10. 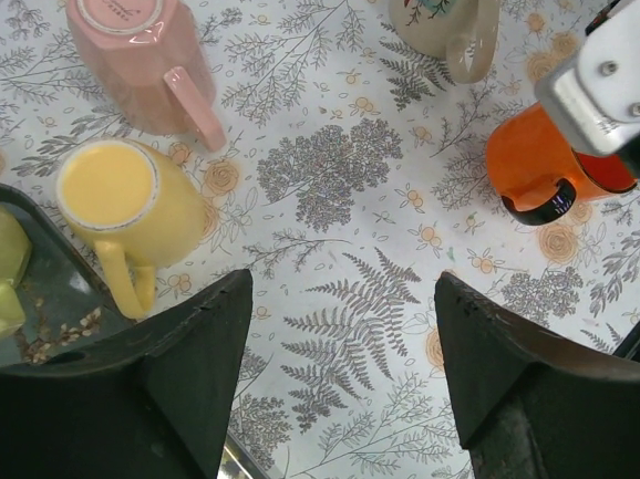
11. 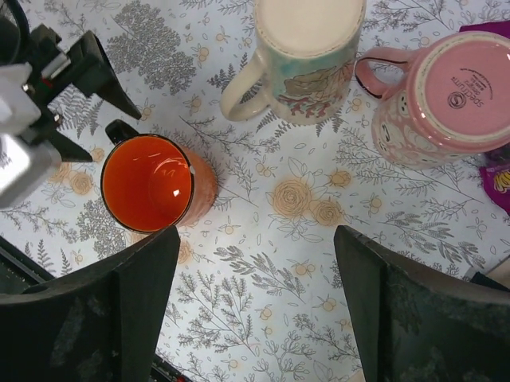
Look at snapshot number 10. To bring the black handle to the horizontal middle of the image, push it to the left.
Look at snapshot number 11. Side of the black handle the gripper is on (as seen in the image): right
